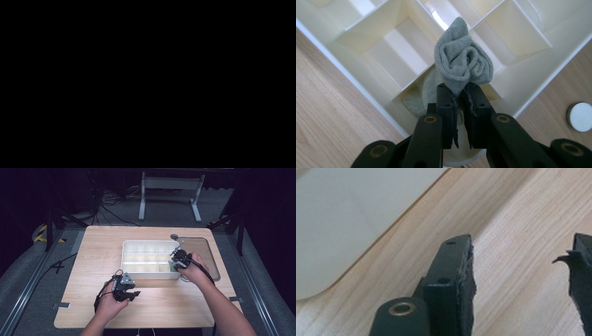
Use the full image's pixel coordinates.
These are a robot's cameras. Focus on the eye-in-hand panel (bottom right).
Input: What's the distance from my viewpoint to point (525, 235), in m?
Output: 0.169
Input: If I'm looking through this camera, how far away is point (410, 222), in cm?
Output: 18.0
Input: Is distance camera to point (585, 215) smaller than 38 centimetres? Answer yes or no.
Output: yes
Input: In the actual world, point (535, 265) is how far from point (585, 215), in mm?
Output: 47
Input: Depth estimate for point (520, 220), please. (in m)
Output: 0.174
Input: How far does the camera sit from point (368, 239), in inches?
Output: 6.5
